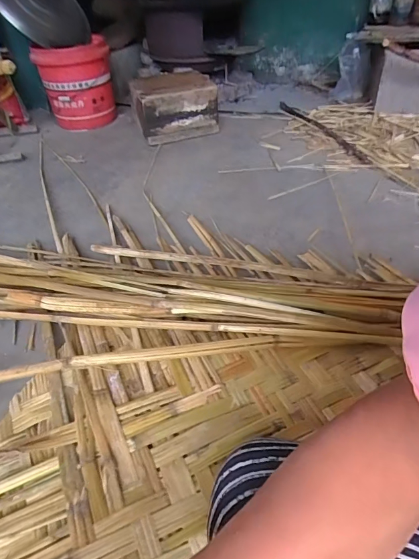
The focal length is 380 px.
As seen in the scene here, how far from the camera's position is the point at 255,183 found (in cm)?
104.1

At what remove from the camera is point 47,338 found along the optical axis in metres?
0.613

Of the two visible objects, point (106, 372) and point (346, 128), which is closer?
point (106, 372)

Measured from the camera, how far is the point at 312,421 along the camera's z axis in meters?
0.481

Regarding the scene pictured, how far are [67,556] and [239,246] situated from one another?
1.881ft

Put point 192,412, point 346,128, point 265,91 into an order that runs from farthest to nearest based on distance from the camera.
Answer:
1. point 265,91
2. point 346,128
3. point 192,412

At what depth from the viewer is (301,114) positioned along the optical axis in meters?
1.388

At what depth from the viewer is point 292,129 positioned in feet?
4.324

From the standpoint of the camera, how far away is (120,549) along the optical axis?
379mm

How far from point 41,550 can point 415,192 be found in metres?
1.017

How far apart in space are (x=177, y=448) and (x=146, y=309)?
8.94 inches

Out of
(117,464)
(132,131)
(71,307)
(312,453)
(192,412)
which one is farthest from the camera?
(132,131)

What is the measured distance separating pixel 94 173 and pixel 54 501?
936mm

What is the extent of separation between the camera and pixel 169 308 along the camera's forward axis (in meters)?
0.607

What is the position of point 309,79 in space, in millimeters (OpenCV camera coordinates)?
(465, -928, 1742)

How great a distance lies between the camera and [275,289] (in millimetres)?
614

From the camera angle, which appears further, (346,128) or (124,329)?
(346,128)

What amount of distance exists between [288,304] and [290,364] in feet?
0.301

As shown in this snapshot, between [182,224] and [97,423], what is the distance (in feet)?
1.703

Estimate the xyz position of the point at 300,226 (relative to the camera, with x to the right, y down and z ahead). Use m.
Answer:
(0.211, -0.121, 0.865)

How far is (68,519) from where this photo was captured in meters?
0.400

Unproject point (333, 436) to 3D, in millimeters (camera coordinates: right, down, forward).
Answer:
(87, 110, 264)

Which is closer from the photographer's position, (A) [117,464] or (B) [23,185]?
(A) [117,464]
